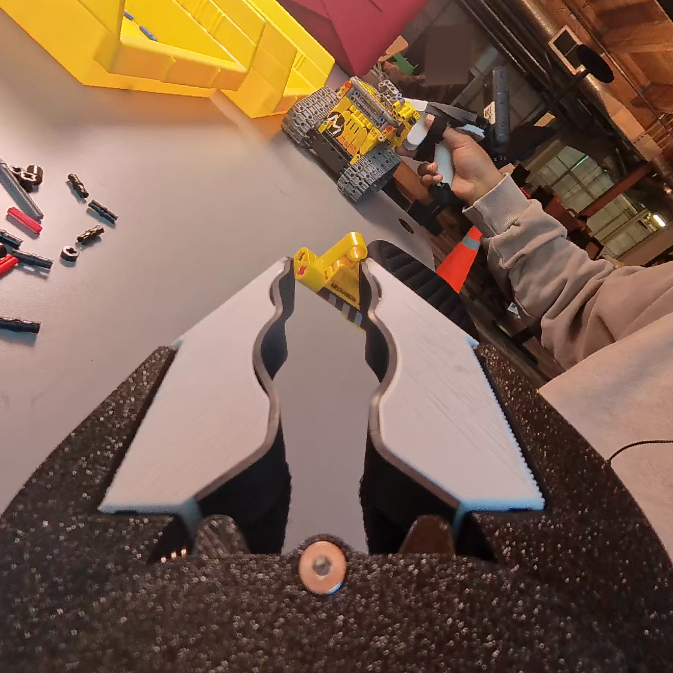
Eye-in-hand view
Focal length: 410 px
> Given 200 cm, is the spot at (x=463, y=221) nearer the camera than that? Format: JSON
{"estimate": false}
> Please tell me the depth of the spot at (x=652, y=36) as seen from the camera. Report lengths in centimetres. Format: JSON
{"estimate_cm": 468.7}
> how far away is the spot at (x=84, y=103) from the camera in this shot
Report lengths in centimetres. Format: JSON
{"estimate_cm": 29.2}
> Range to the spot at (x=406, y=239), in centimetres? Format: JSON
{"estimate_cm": 64.5}
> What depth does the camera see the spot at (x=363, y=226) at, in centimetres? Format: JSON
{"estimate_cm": 54.1}
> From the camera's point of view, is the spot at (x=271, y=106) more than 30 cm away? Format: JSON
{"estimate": true}
